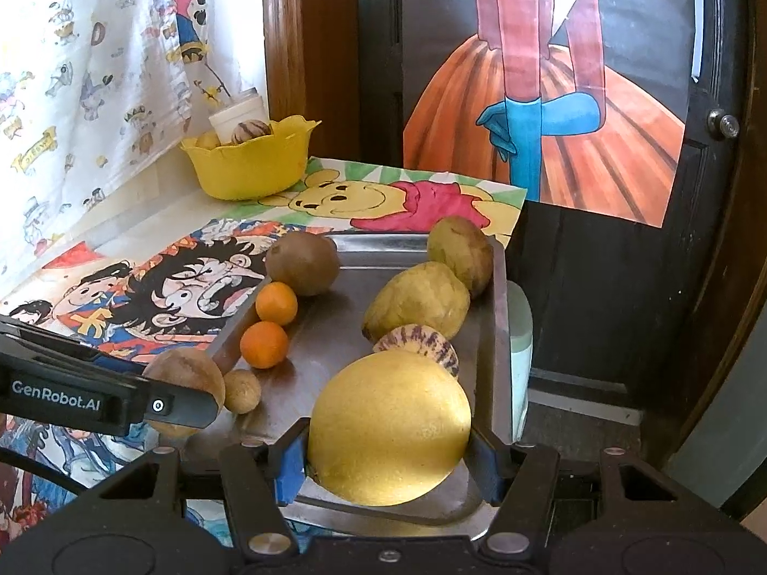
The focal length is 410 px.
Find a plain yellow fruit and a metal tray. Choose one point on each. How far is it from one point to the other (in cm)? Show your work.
Plain yellow fruit: at (389, 423), depth: about 11.5 cm
Metal tray: at (326, 330), depth: about 30.2 cm
Gap across the image: about 5.4 cm
Depth gap = 30.2 - 11.5 = 18.7 cm
Straight-line distance = sqrt(gap across the image^2 + depth gap^2) = sqrt(5.4^2 + 18.7^2) = 19.5 cm
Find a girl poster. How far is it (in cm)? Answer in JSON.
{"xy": [546, 70], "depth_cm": 62.6}
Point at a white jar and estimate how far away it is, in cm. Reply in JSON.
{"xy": [247, 107], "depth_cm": 47.5}
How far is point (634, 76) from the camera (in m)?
0.56
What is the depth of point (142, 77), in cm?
40.7
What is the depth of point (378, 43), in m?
0.69
